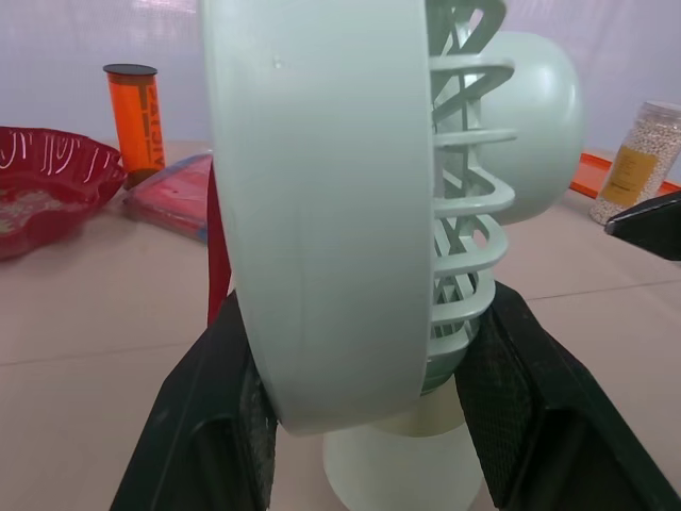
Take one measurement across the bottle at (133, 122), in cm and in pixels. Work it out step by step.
Real size ≈ 4.3 cm
Opposite edges: (115, 126), (160, 117)
Apparent size = sqrt((160 - 115)^2 + (126 - 117)^2) = 46 px
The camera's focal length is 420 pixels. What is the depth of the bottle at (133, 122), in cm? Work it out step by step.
Depth = focal length * real size / apparent size = 420 * 4.3 / 46 = 39.3 cm
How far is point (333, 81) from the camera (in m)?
0.054
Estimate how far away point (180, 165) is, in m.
0.439
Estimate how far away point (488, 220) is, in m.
0.077
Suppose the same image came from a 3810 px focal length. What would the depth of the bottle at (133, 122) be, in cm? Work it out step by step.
Depth = focal length * real size / apparent size = 3810 * 4.3 / 46 = 356.2 cm
